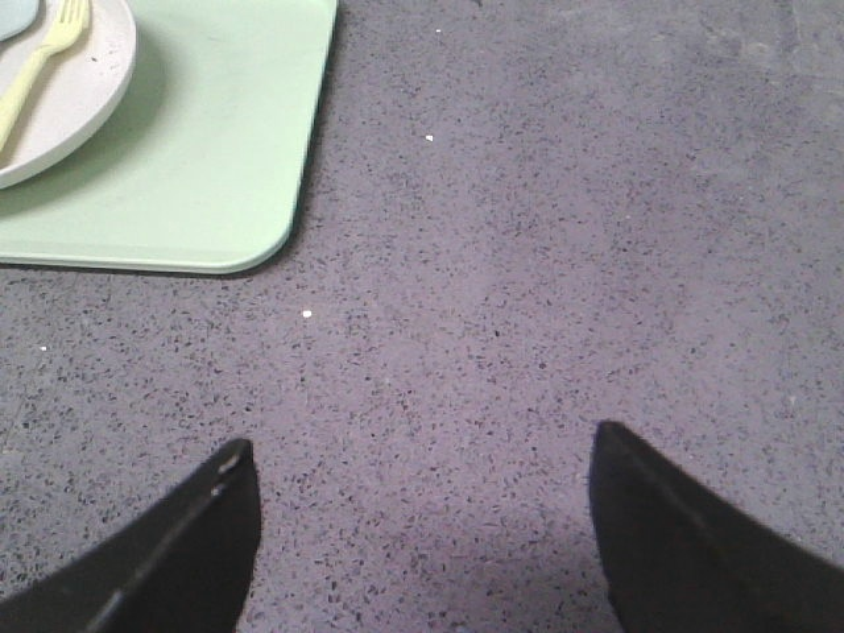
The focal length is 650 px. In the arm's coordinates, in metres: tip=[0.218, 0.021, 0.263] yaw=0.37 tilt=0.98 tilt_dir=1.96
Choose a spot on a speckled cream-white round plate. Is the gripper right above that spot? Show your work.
Speckled cream-white round plate: at (81, 86)
Where the gripper would land: (446, 632)
Offset right in the picture ≈ -0.221 m
Offset up in the picture ≈ 0.311 m
Picture right, in the arm's axes = (cos(yaw), sin(yaw)) = (cos(0.37), sin(0.37)) = (0.932, 0.362)
Picture up, in the arm's axes = (-sin(yaw), cos(yaw)) = (-0.362, 0.932)
Move = offset right * picture right + offset up * picture up = -0.221 * (0.932, 0.362) + 0.311 * (-0.362, 0.932) = (-0.319, 0.210) m
New position = tip + move = (0.218, 0.021) + (-0.319, 0.210) = (-0.101, 0.231) m
Length of the move = sqrt((-0.319)^2 + 0.210^2) = 0.382 m
Lined up (within 0.02 m)? 0.382 >= 0.02, so no
